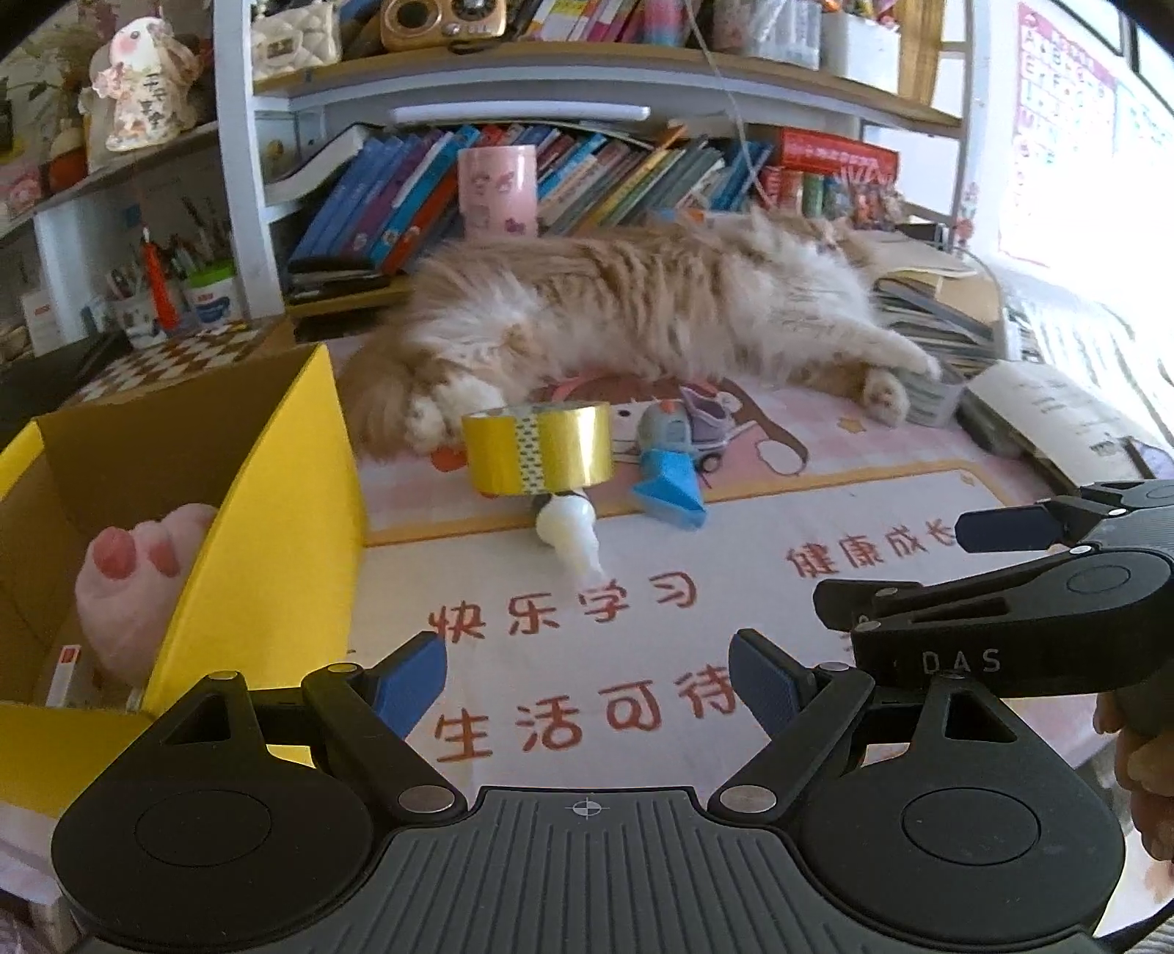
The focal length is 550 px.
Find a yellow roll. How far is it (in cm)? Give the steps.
Location: (523, 448)
Endpoints: (466, 454), (611, 442)
Size in the image = sqrt((611 - 466)^2 + (454 - 442)^2) = 145 px
Actual size ≈ 7.9 cm
Depth = focal length * actual size / size in the image = 550 * 7.9 / 145 = 30.0 cm
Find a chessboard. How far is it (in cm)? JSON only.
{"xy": [177, 359], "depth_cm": 44.0}
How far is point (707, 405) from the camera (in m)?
0.359
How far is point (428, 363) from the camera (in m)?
0.388
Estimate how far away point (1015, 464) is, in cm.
37.7
